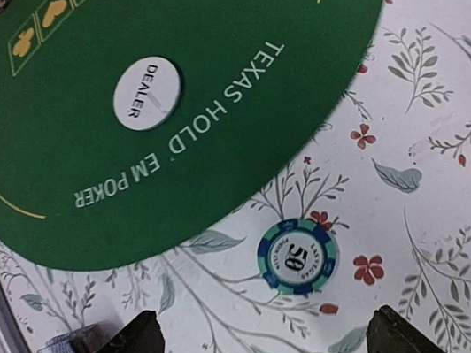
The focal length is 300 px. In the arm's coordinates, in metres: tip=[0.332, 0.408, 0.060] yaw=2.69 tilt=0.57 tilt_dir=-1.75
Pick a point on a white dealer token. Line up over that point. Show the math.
White dealer token: pixel (147, 93)
Spot straight below the gripper: (284, 284)
Error right in the image ≈ -0.077 m
Error up in the image ≈ 0.109 m
Image right, in the arm's axes = (cos(yaw), sin(yaw)) = (cos(2.69), sin(2.69)) = (-0.900, 0.436)
Image up, in the arm's axes = (-sin(yaw), cos(yaw)) = (-0.436, -0.900)
Move = error right × image right + error up × image up = -0.077 × (-0.900, 0.436) + 0.109 × (-0.436, -0.900) = (0.022, -0.132) m
New position = tip + move = (0.332, 0.408) + (0.022, -0.132) = (0.354, 0.276) m
Distance to move = √(0.022² + (-0.132)²) = 0.134 m
Already lined up (within 0.02 m)? 0.134 ≥ 0.02, so no
